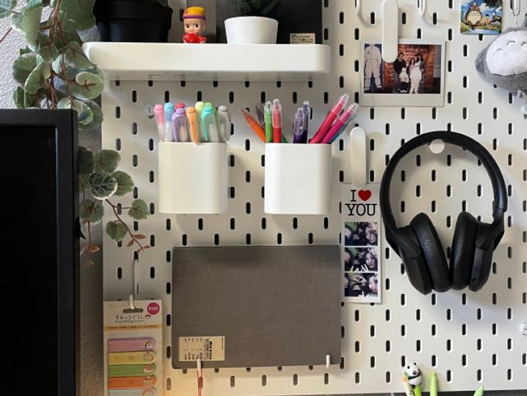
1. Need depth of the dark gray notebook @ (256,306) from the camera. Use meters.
1.36 m from the camera.
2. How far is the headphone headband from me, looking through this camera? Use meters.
1.36 m.
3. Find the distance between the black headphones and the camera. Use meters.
Roughly 1.31 m.
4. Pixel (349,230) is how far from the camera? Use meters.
1.37 m.
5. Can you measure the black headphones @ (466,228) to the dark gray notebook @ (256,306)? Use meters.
~0.28 m
